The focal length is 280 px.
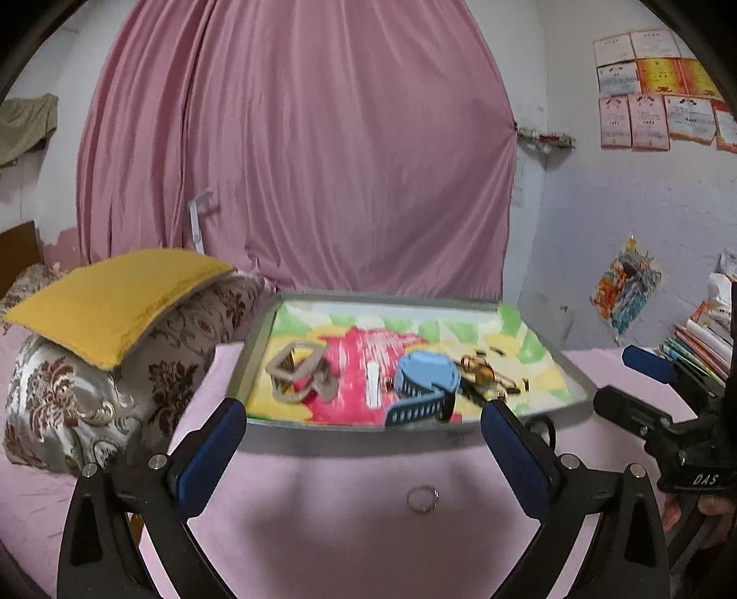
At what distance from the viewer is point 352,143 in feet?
3.429

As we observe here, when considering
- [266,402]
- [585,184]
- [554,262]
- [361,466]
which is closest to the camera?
[361,466]

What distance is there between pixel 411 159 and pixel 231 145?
82.0cm

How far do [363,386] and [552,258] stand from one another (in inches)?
55.79

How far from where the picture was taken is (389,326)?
0.381m

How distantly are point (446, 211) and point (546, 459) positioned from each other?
1.317 m

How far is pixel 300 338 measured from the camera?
327 mm

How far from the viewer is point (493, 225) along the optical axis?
1.266 m

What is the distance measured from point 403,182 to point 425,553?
4.157ft

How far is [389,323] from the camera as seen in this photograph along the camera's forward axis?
1.270 ft

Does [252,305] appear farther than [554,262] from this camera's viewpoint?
No

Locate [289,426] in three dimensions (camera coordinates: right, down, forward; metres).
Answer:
(-0.046, 0.065, 0.162)

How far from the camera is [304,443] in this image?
0.171m

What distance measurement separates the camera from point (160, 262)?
21.43 inches

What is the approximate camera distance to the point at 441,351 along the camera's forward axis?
1.089 feet

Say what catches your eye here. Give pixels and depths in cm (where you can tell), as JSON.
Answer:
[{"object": "small silver ring", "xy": [423, 500]}, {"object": "brown-patterned pillow", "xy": [83, 401]}, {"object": "shallow tray", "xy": [258, 341], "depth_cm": 27.6}, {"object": "pink sheet", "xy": [323, 530], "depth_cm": 13.2}, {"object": "yellow cushion", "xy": [111, 300]}]

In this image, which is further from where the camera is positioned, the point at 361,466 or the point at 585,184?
the point at 585,184

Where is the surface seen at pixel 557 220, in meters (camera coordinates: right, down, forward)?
(0.994, -0.522, 1.147)
